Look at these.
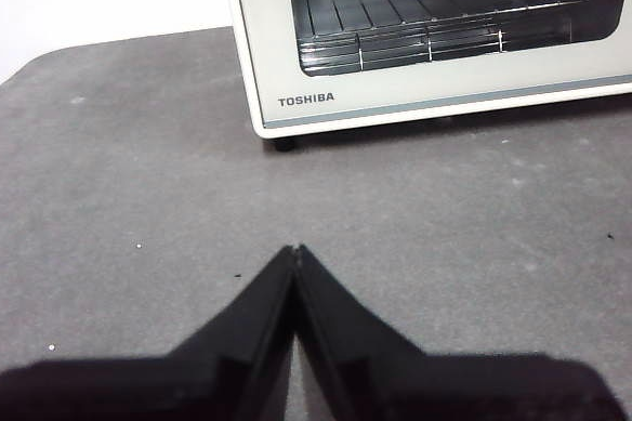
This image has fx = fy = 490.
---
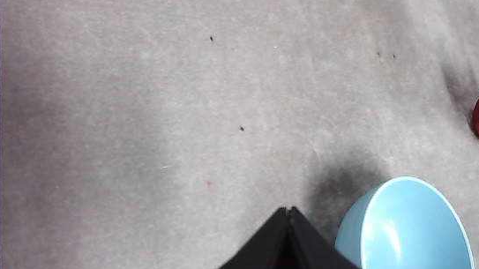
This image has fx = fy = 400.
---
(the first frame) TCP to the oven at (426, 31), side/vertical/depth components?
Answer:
Estimate: 9.1 cm right, 3.6 cm up and 24.6 cm forward.
